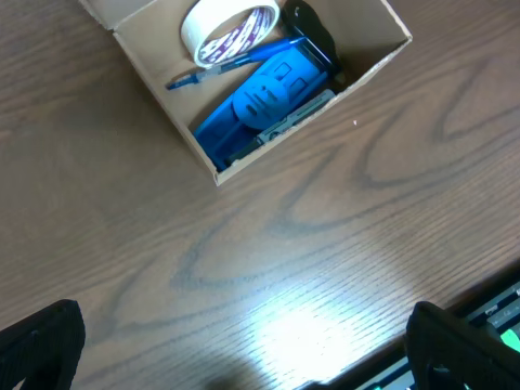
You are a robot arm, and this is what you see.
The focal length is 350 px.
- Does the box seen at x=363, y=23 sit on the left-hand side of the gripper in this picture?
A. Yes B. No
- B
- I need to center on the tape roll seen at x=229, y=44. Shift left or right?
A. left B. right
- A
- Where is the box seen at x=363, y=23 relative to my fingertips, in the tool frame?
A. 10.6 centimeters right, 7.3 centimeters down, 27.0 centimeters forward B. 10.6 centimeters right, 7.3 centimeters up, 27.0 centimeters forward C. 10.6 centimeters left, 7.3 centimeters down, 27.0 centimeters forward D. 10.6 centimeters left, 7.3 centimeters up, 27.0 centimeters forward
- B
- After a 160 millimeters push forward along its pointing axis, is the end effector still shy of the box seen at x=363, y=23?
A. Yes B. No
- A
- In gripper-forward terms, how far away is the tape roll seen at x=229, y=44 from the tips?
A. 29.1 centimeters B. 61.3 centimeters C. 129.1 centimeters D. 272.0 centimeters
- A
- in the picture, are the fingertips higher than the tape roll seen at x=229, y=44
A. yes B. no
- B
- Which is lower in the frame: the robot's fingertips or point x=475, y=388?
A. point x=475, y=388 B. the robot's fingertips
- A
